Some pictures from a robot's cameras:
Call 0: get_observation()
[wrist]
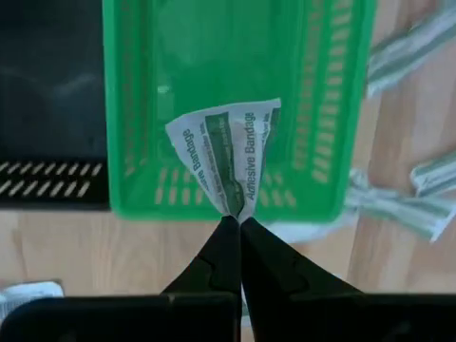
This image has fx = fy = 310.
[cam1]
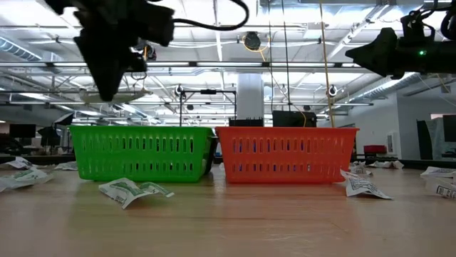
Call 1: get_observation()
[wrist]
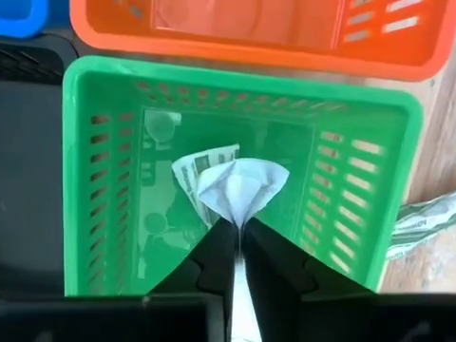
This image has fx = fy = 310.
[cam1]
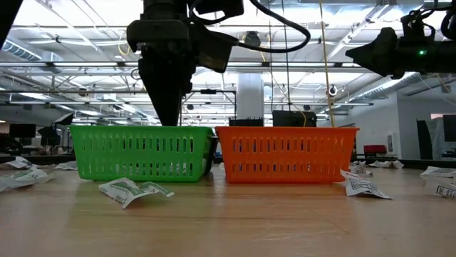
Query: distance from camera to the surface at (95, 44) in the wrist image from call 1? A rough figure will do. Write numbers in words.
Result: Eighty-five millimetres.
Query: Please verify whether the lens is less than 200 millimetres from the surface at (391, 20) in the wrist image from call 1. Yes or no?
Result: Yes.
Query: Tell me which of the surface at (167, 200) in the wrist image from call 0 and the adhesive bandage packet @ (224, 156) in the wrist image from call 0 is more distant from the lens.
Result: The surface at (167, 200) in the wrist image from call 0.
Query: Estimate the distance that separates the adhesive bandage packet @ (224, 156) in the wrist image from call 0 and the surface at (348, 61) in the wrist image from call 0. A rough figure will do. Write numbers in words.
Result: Seventy-seven millimetres.
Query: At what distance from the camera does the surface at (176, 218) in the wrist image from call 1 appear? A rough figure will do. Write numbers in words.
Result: One hundred fifty-eight millimetres.
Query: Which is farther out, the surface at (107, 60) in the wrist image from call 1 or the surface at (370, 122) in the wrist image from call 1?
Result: The surface at (370, 122) in the wrist image from call 1.
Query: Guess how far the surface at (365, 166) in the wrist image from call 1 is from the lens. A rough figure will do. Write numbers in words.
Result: One hundred eighteen millimetres.
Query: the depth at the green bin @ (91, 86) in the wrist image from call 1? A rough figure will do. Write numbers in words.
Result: Ninety-five millimetres.
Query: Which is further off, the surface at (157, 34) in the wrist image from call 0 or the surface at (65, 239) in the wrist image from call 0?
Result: The surface at (65, 239) in the wrist image from call 0.
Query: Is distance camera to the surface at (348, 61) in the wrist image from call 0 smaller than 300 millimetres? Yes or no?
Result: Yes.
